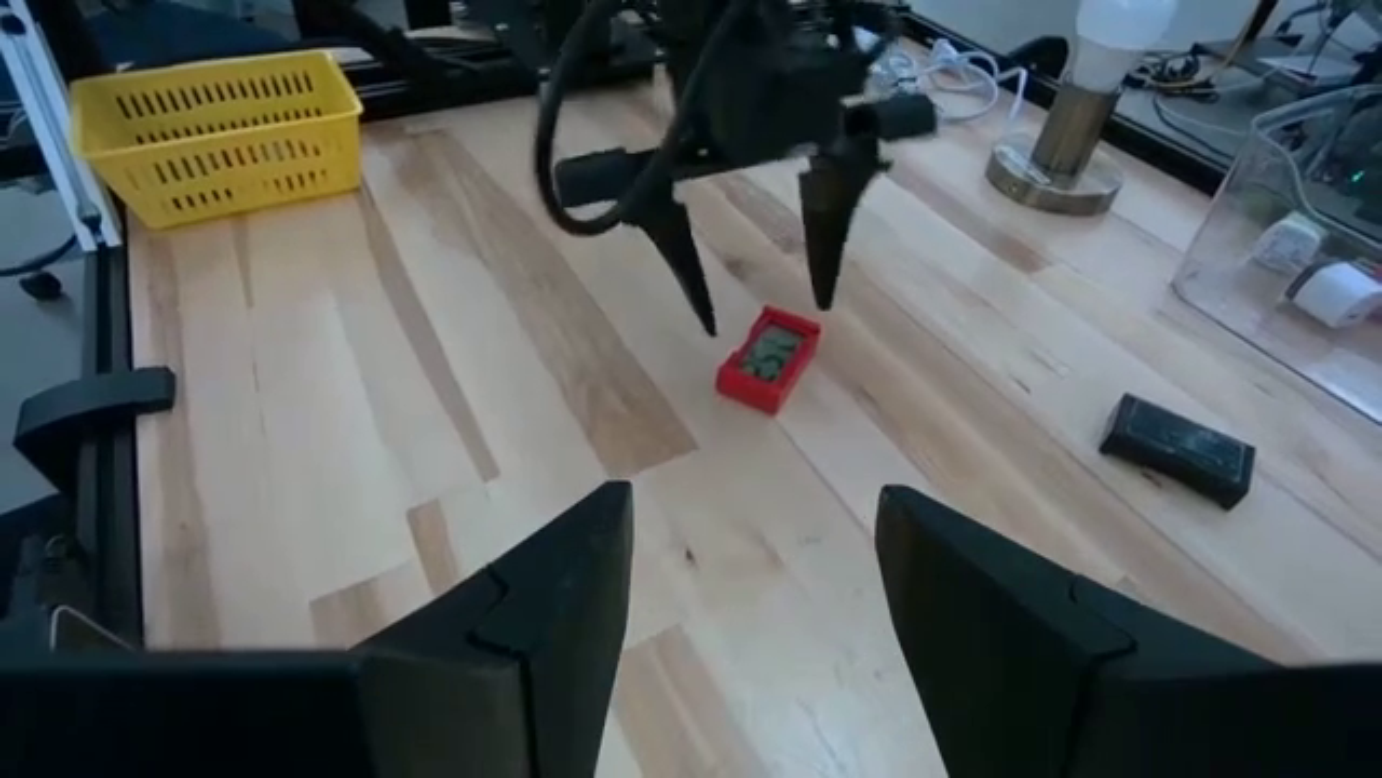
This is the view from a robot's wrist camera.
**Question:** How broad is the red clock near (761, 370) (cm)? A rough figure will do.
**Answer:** Roughly 3 cm.

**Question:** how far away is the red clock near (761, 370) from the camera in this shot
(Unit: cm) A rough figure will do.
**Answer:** Roughly 35 cm.

